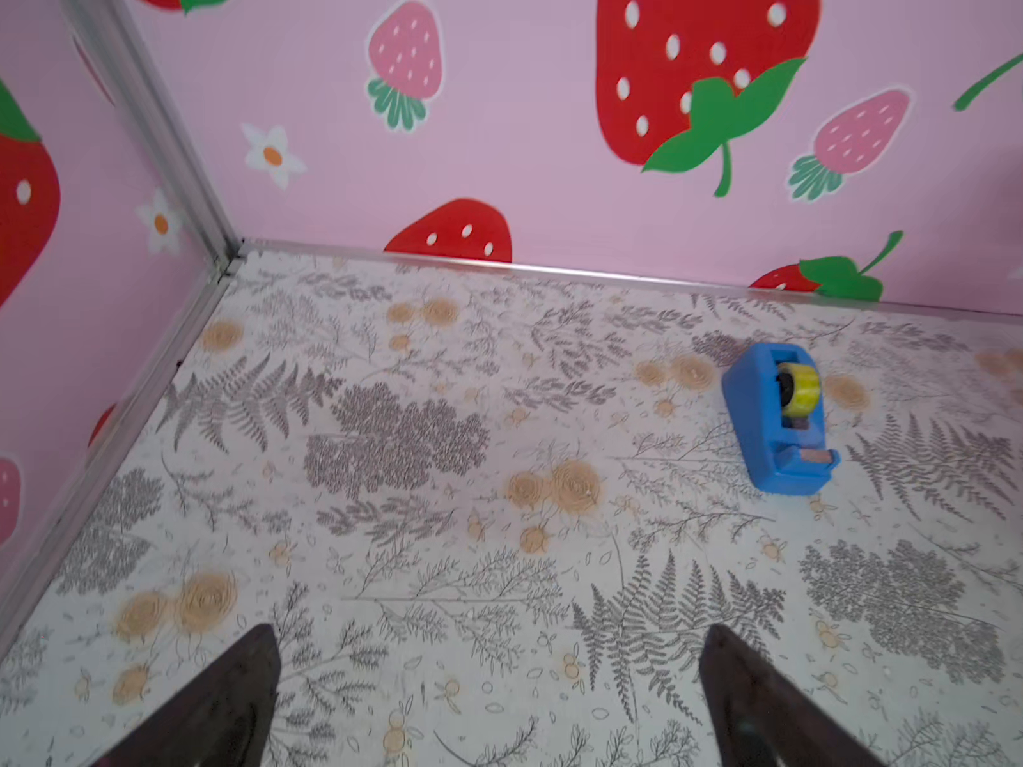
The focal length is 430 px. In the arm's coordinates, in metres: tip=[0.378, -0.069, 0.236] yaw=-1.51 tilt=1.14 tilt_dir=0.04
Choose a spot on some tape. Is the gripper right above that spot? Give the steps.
Tape: pixel (798, 388)
Going straight down, the gripper lands at: (483, 715)
Error right in the picture ≈ 0.241 m
Error up in the picture ≈ 0.191 m
Picture right, in the arm's axes = (cos(yaw), sin(yaw)) = (cos(-1.51), sin(-1.51)) = (0.061, -0.998)
Picture up, in the arm's axes = (-sin(yaw), cos(yaw)) = (0.998, 0.061)
Move = error right × picture right + error up × picture up = 0.241 × (0.061, -0.998) + 0.191 × (0.998, 0.061) = (0.205, -0.229) m
Target = tip + move = (0.378, -0.069) + (0.205, -0.229) = (0.583, -0.298) m
Distance to move = √(0.205² + (-0.229)²) = 0.307 m
Lined up (within 0.02 m)? 0.307 ≥ 0.02, so no
